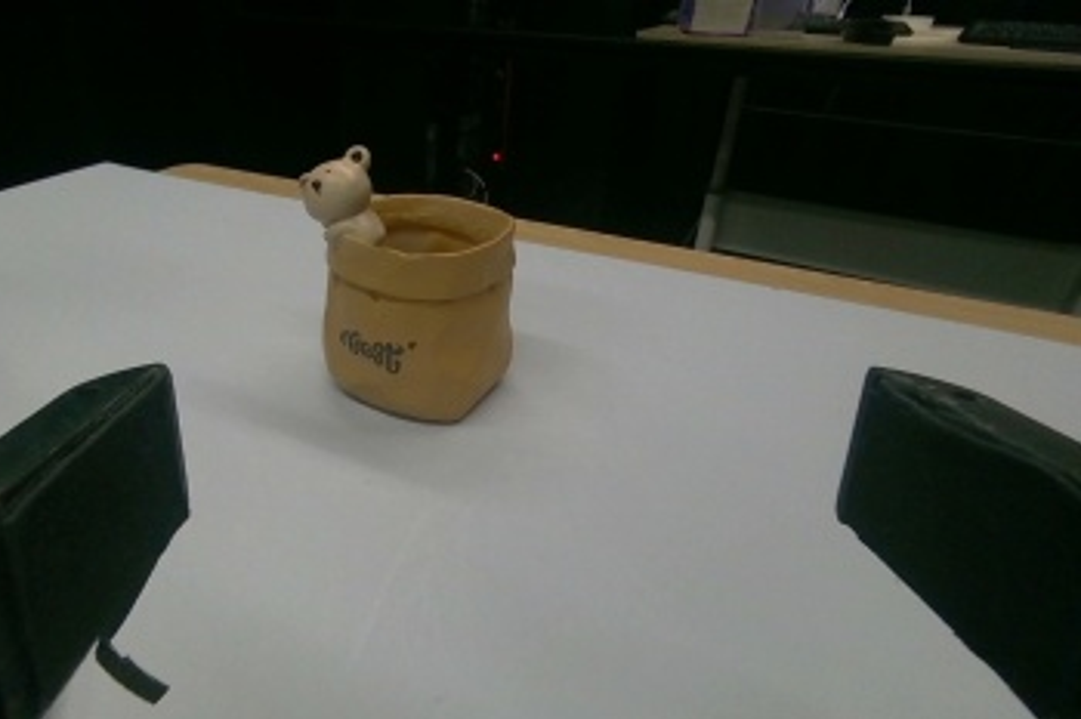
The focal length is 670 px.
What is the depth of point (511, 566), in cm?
22.0
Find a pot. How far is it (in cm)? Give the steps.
Pixel: (421, 310)
Edge pixels: (329, 304), (508, 311)
Apparent size = sqrt((508 - 329)**2 + (311 - 304)**2) = 179 px
True size ~ 7.4 cm
Depth = focal length * true size / apparent size = 670 * 7.4 / 179 = 27.7 cm
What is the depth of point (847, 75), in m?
0.951
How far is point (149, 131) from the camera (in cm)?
147.9
